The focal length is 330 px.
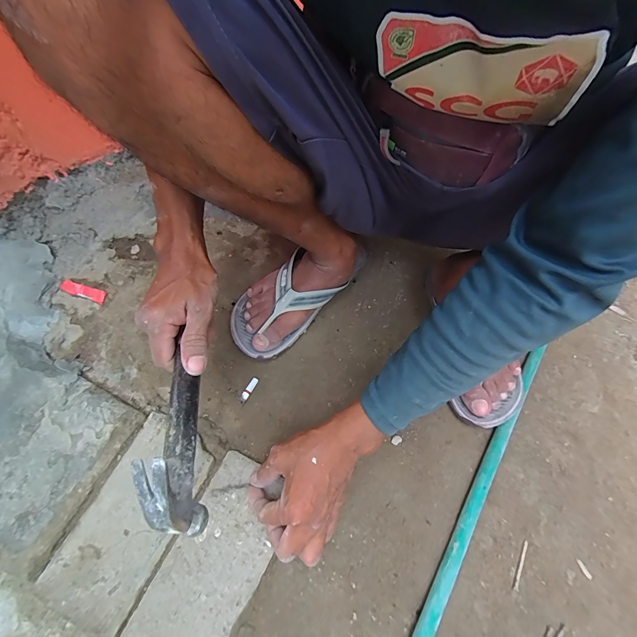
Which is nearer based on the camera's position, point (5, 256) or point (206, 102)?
point (206, 102)

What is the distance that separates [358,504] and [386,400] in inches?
6.48

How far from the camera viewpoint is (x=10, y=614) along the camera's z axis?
1.125 ft

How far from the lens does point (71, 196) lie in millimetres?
585

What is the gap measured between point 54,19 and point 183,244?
0.637 ft

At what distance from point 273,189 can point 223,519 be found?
13.88 inches

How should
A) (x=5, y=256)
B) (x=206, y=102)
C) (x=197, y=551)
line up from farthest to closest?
(x=5, y=256)
(x=197, y=551)
(x=206, y=102)

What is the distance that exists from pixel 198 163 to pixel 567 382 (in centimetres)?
56.8

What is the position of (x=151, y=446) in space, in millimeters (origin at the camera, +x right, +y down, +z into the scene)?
(-201, 154, 397)

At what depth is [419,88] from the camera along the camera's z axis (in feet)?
0.816

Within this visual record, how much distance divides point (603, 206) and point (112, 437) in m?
0.513

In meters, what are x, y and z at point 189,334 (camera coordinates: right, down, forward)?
(-0.124, 0.016, 0.317)

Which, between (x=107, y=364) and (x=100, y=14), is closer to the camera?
(x=100, y=14)

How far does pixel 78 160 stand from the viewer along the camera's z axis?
1.988 feet

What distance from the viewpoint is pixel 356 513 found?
385 mm

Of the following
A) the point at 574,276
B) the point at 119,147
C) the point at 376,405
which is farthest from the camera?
the point at 119,147

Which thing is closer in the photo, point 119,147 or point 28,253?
point 28,253

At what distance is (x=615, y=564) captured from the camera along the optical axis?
0.373 m

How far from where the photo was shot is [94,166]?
0.627 m

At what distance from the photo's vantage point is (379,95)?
0.296 metres

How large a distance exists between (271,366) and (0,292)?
41.9 cm

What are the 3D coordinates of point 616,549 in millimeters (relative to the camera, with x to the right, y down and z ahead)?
(344, 266, 382)

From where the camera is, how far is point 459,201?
0.376 m
